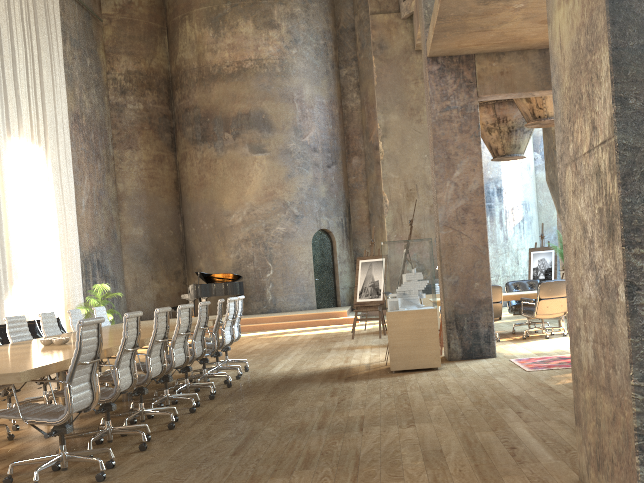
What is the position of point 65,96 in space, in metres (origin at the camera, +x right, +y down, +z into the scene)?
(-5.99, -3.37, 21.41)

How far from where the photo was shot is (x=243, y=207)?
2487 centimetres

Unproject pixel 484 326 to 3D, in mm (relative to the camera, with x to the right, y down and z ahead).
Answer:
(2066, 1080, 11029)

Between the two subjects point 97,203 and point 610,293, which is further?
point 97,203

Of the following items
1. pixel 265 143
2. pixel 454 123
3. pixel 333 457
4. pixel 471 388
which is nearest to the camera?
pixel 333 457

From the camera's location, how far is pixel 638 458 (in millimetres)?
3376

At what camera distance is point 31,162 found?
18.8 meters

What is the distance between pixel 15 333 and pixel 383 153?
407 inches

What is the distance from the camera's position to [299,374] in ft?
35.8

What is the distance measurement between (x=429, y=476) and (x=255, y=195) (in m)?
20.3

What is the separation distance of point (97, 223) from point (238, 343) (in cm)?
725

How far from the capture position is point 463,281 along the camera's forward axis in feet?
36.3

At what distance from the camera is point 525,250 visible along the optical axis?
25071 millimetres

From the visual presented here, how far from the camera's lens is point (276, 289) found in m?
24.7

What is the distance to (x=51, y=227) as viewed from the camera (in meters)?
19.6

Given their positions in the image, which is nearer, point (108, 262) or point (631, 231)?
point (631, 231)

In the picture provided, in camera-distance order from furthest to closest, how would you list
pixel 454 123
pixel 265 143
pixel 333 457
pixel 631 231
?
pixel 265 143 > pixel 454 123 > pixel 333 457 > pixel 631 231

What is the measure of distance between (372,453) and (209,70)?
68.4 ft

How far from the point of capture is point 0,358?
652 cm

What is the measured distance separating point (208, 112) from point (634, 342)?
74.5ft

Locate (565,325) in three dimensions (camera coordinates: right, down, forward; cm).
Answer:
(441, 152, 1560)

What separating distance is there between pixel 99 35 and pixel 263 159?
5.60 metres

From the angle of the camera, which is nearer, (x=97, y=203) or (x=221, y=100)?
(x=97, y=203)
